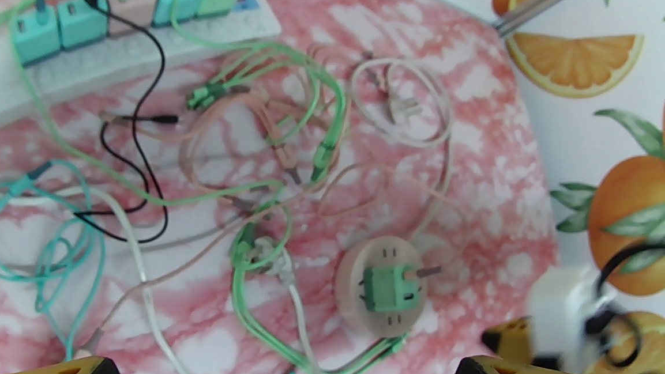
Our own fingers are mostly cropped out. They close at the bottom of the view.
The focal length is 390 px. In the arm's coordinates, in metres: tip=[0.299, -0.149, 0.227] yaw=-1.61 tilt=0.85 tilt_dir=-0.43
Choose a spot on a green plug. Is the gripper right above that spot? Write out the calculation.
Green plug: at (389, 293)
Where the gripper would land: (153, 327)
Offset right in the image ~ 0.182 m
Offset up in the image ~ 0.028 m
Image right, in the arm's axes = (cos(yaw), sin(yaw)) = (cos(-1.61), sin(-1.61)) = (-0.039, -0.999)
Image up, in the arm's axes = (-sin(yaw), cos(yaw)) = (0.999, -0.039)
Move = offset right * image right + offset up * image up = 0.182 * (-0.039, -0.999) + 0.028 * (0.999, -0.039) = (0.021, -0.183) m
Target = tip + move = (0.299, -0.149) + (0.021, -0.183) = (0.320, -0.332) m
Length of the move = sqrt(0.021**2 + (-0.183)**2) = 0.184 m
Lined up (within 0.02 m)? 0.184 >= 0.02, so no
